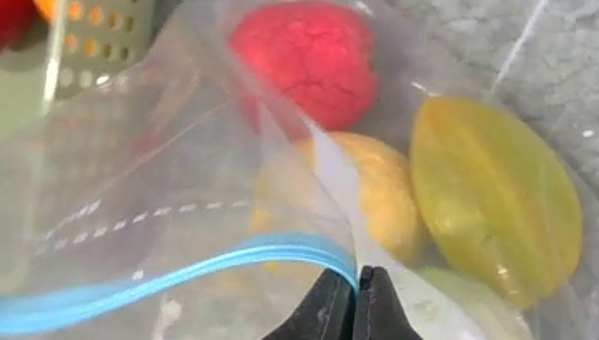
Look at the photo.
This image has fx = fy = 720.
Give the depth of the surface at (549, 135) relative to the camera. 32.8 centimeters
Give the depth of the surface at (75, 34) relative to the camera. 33.2 centimeters
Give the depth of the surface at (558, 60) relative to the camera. 32.5 centimeters
